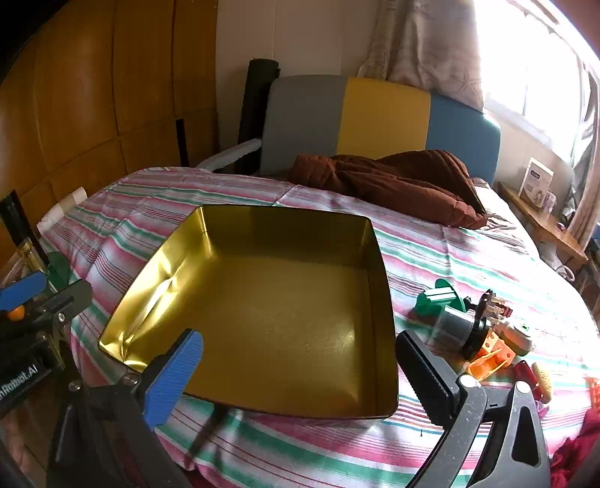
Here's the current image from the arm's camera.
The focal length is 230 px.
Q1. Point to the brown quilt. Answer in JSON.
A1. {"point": [394, 184]}

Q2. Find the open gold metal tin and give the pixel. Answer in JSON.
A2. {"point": [270, 323]}

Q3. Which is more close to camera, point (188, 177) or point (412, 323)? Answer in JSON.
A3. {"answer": "point (412, 323)"}

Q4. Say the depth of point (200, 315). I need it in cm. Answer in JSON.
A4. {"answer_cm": 25.4}

